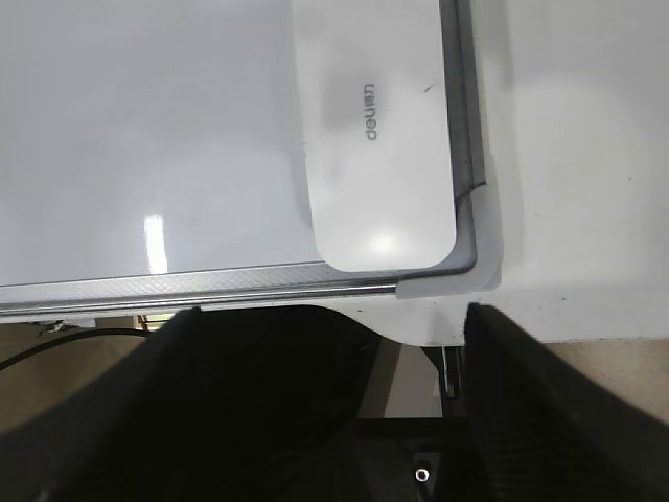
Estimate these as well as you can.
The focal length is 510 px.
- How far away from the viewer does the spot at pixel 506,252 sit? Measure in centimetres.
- Close to 24.6 centimetres.
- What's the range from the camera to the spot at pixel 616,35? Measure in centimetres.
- 22.6 centimetres from the camera.
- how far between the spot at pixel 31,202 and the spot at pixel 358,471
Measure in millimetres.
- That's roughly 233 millimetres.
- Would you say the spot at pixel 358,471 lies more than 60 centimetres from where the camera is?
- no
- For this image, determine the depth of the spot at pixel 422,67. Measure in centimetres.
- It's about 20.5 centimetres away.
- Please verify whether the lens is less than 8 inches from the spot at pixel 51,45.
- no
